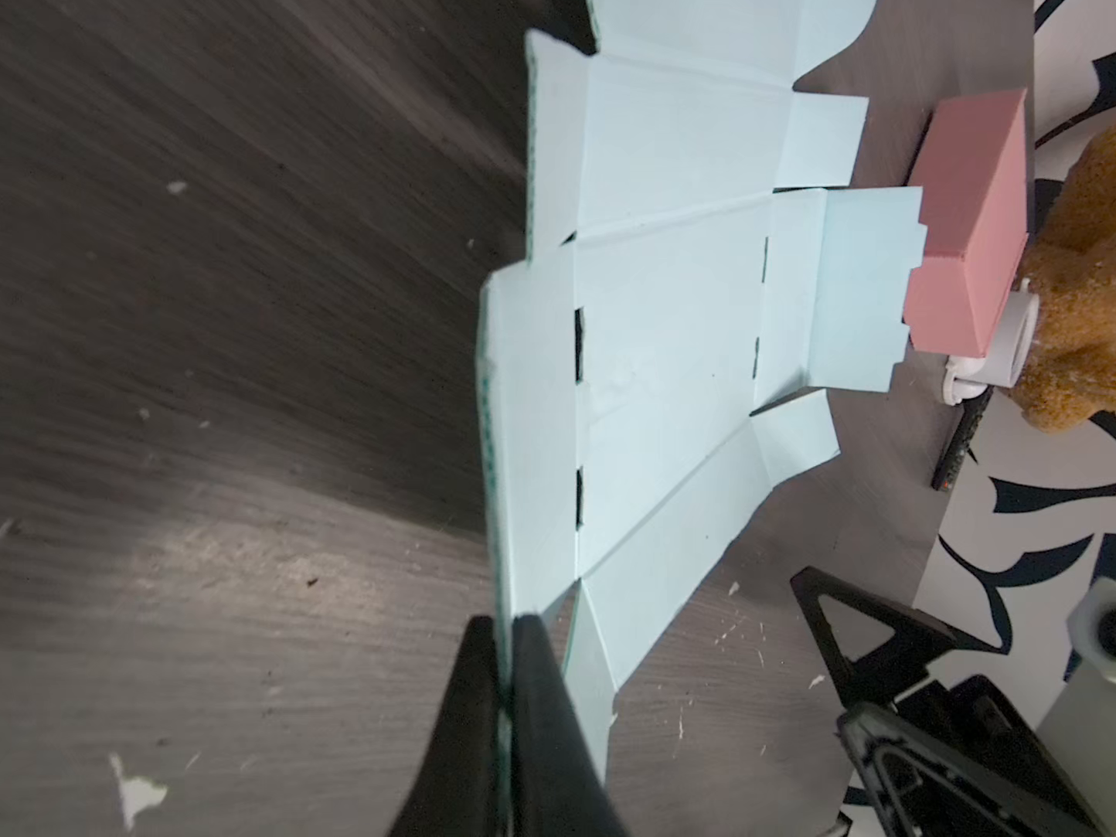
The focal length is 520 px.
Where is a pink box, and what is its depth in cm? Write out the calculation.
Position in the image: (973, 152)
Edge pixels: (962, 355), (972, 96)
Span in the image = √((972 - 962)² + (355 - 96)²) = 259 px
True span ≈ 16.9 cm
Distance from the camera = focal length × true span / span in the image = 520 × 16.9 / 259 = 33.9 cm
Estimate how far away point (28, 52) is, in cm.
8.3
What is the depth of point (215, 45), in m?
0.097
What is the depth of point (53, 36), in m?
0.084
